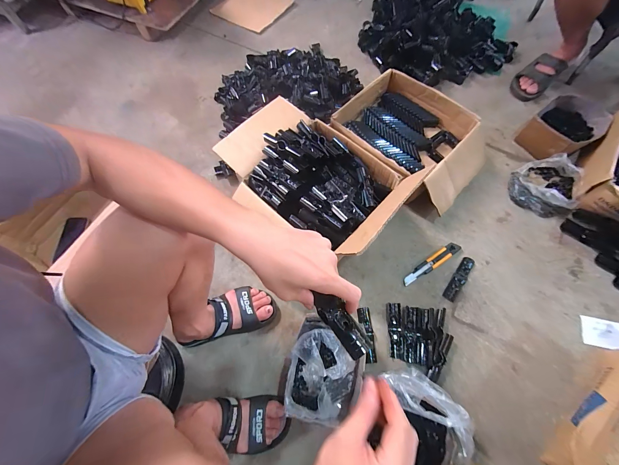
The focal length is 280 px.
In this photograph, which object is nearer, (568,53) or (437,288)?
(437,288)

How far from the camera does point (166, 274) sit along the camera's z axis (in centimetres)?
38.5

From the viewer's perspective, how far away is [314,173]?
0.703 meters

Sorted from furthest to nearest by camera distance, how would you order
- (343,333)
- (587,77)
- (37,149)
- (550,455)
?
(587,77), (550,455), (343,333), (37,149)

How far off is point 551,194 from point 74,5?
1925 mm

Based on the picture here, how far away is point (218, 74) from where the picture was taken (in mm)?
1044

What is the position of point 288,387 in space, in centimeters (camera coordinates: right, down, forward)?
(-4.5, 32.6, 58.8)

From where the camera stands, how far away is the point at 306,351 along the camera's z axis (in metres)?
0.588

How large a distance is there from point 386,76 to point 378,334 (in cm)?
75.9

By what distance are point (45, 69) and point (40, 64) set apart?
0.024 metres

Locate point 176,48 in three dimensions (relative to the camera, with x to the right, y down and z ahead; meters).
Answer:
(-0.548, -0.755, 1.149)

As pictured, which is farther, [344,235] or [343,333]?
[344,235]

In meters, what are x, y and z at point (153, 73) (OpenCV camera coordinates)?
(-0.626, -0.637, 1.121)

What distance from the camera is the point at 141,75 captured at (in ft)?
3.652

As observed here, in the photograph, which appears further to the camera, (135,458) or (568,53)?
(568,53)

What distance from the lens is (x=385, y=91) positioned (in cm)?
92.1

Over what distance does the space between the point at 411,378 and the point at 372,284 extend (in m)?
0.238

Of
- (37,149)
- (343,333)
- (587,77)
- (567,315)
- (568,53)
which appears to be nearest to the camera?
(37,149)

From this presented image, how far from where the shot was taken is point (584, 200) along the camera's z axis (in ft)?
2.487

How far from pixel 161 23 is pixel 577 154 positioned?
1543 millimetres

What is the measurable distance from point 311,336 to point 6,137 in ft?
1.782

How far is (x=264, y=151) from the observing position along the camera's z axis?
0.730m

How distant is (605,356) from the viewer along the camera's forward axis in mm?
643
